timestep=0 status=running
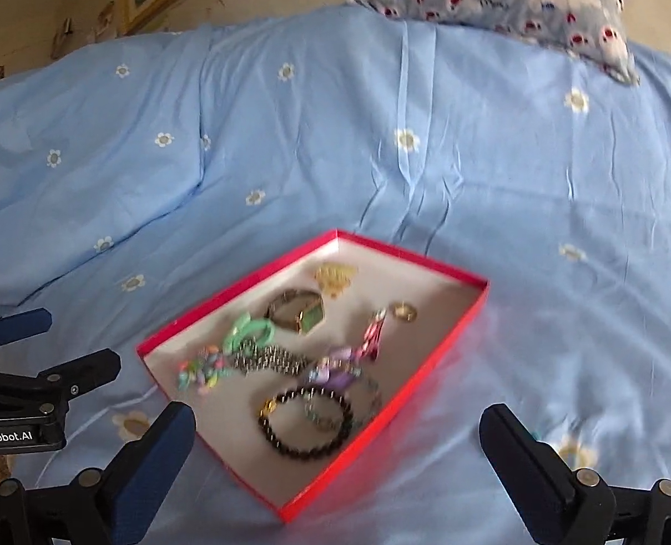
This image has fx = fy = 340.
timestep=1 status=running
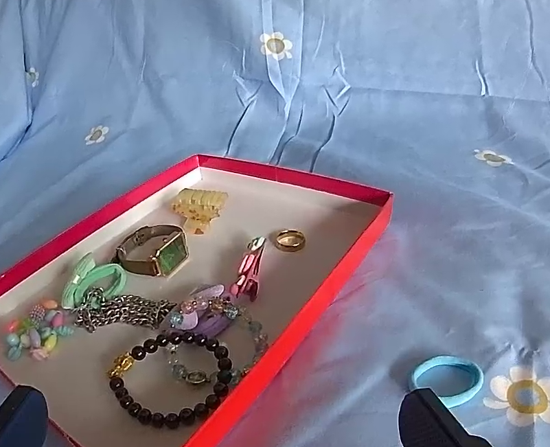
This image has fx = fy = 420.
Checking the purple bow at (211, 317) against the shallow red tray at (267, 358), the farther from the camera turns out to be the purple bow.
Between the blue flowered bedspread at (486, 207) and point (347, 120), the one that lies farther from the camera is point (347, 120).
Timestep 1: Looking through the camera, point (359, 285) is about 281 mm away.
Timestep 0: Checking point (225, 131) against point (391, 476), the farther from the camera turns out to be point (225, 131).
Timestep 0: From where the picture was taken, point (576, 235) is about 402 mm away.
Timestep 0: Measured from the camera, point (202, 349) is 302 mm away.
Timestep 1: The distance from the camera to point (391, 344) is 228 mm.
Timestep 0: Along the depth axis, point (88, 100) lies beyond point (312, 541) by 486 mm.
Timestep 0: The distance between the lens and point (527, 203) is 465 mm.
